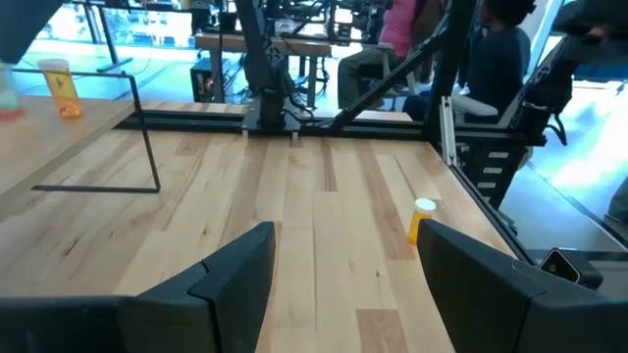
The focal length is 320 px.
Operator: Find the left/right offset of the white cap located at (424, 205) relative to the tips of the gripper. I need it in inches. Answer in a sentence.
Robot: For the fingers to line up with the white cap located at (424, 205), the hand should shift 5 in to the right.
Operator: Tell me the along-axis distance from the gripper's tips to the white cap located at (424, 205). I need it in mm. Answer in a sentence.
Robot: Looking down the gripper's axis, the fingertips are behind the white cap located at (424, 205) by 282 mm.
